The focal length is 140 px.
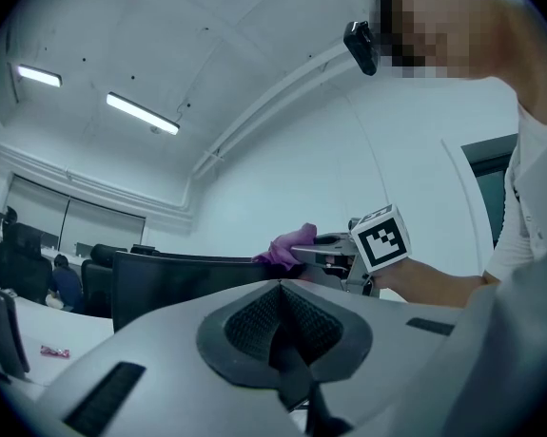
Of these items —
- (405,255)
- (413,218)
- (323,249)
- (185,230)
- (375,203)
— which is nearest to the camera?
(405,255)

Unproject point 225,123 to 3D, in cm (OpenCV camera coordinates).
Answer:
(-87.8, -171.6, 223.2)

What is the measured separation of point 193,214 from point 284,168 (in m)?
2.604

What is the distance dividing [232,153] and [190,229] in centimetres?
201.3

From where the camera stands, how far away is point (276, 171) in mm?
1637

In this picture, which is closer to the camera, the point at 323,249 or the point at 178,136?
the point at 323,249

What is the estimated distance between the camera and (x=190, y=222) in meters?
3.209

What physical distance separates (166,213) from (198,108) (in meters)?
2.244

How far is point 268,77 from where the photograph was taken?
1.468 meters

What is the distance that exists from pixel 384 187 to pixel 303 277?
0.926 m

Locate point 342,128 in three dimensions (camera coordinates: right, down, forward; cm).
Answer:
(63.9, -83.2, 110.3)

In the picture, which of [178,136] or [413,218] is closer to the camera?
[413,218]

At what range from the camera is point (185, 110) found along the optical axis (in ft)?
6.158

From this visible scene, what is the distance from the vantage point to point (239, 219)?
1966 millimetres

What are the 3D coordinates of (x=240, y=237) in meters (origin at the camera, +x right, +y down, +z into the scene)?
(-0.438, 0.258, 1.868)

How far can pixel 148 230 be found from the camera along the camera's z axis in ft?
8.242

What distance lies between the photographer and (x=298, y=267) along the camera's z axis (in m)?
0.277

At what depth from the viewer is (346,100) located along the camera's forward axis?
3.624 ft

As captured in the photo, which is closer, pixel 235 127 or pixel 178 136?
pixel 235 127

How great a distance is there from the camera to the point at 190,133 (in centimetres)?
230.0

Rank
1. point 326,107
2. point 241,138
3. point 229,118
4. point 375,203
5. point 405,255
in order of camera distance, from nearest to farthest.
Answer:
point 405,255 < point 375,203 < point 326,107 < point 241,138 < point 229,118

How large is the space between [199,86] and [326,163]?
2206 millimetres

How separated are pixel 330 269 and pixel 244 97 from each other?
255.2cm
